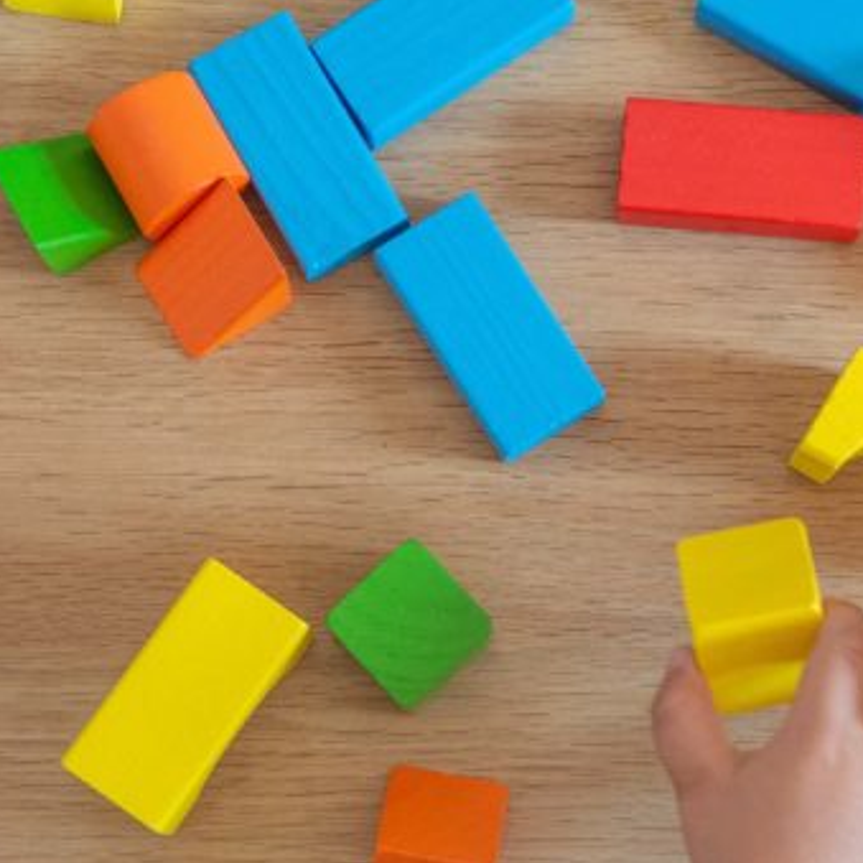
The distance from the camera to the blue rectangular block at (490, 327) is 56.3 cm.
The real-world distance between the blue rectangular block at (490, 327) and the yellow rectangular block at (187, 696) is approximately 11.0 cm.
The camera depth at pixel (719, 136) is 57.3 cm.
In the real scene, pixel (120, 719) and pixel (571, 561) are separated by 11.0 cm, point to point.
The distance from pixel (719, 136) to pixel (599, 563) is 10.6 cm.
